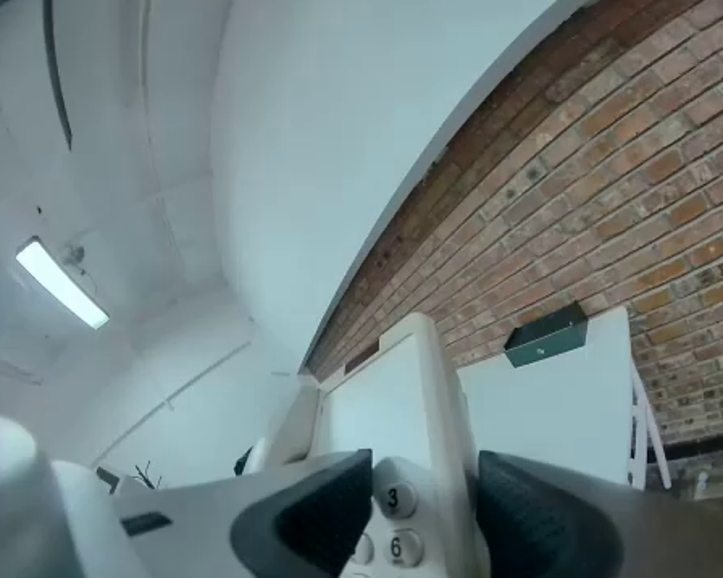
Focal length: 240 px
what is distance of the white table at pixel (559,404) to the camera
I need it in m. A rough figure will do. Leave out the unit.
0.38
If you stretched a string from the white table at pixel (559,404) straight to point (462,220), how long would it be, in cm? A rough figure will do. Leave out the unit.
63
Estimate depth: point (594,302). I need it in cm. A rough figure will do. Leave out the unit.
51
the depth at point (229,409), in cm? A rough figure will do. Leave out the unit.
278
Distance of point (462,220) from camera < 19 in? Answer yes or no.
no
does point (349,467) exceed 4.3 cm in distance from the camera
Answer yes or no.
yes
